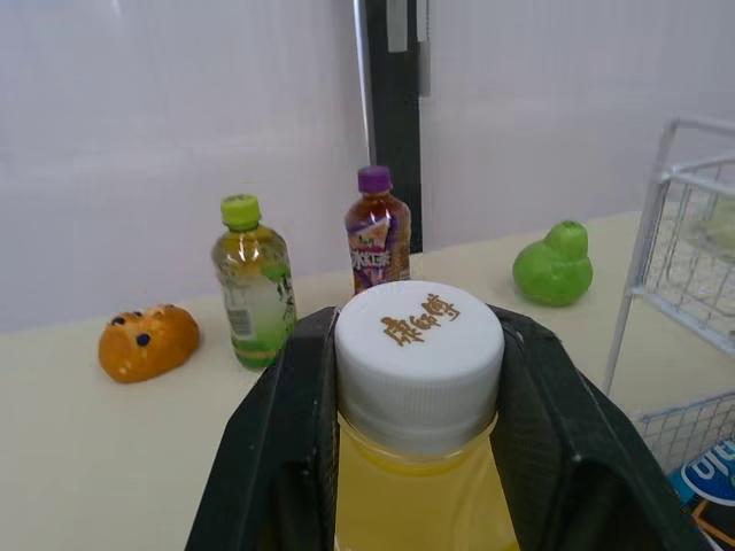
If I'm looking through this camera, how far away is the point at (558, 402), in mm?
63
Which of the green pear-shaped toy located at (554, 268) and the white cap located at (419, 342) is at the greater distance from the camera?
green pear-shaped toy
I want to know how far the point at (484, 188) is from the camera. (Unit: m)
0.734
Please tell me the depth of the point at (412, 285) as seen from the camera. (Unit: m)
0.095
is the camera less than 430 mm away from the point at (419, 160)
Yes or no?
no
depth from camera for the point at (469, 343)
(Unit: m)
0.077
